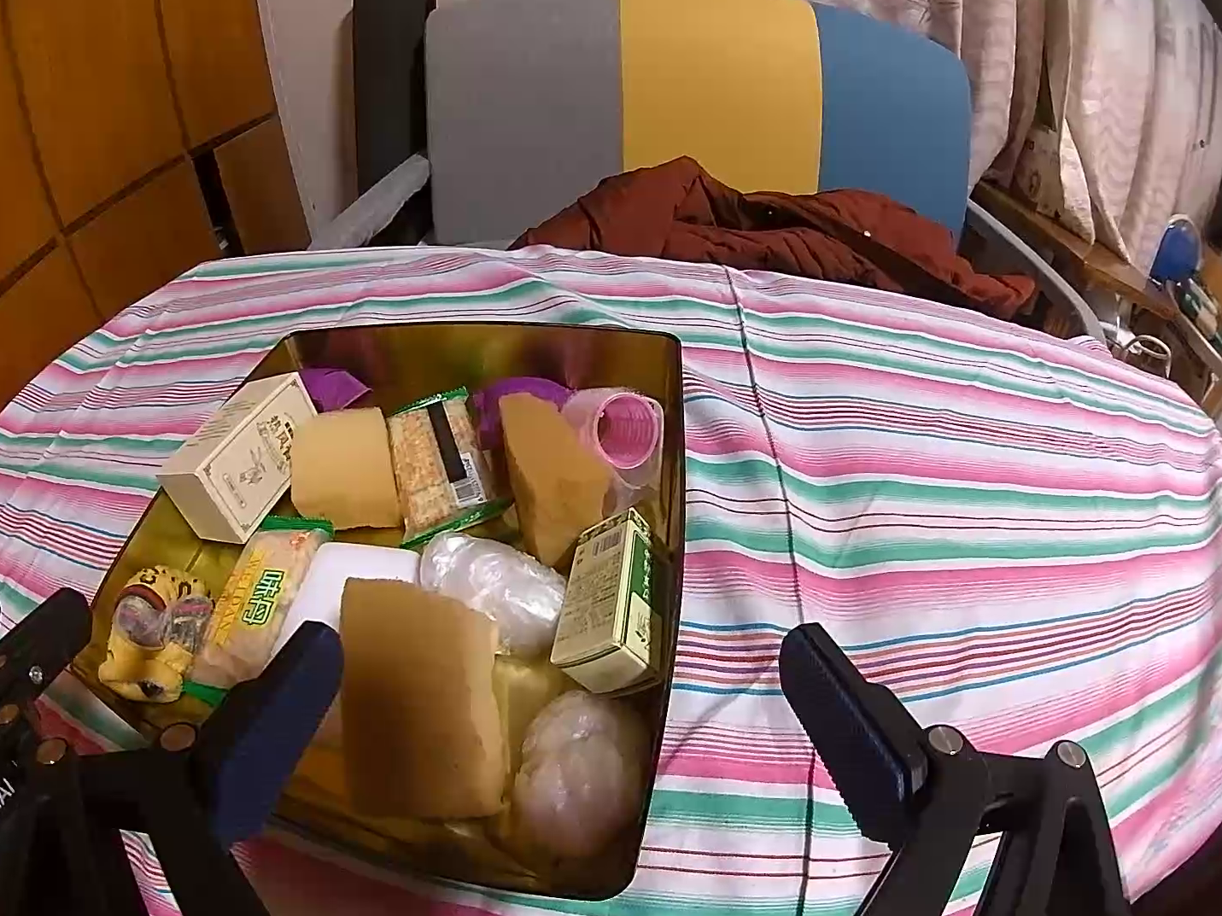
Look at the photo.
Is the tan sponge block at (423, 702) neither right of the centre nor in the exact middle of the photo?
yes

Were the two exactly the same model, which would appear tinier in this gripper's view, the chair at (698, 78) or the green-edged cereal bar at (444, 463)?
the chair

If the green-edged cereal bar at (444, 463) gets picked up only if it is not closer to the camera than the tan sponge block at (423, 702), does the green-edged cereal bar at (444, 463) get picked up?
yes

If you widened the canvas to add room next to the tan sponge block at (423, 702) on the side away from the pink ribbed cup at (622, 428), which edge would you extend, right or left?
left

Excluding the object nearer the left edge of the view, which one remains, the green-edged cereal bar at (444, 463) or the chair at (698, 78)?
the chair

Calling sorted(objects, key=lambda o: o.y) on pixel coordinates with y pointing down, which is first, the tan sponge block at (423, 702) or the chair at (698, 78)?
the chair

